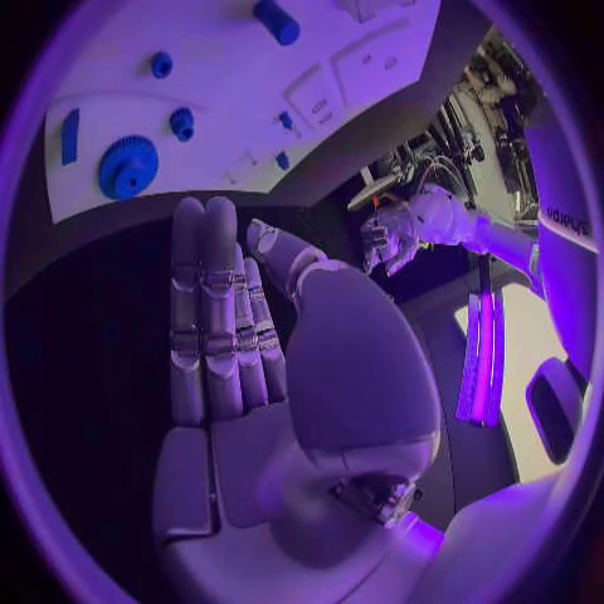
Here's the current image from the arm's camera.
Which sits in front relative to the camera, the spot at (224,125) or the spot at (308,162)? The spot at (224,125) is closer.
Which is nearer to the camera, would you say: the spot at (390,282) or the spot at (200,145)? I'd say the spot at (200,145).
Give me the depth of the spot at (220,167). Roughly 199 mm.
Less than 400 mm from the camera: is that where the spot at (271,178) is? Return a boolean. true
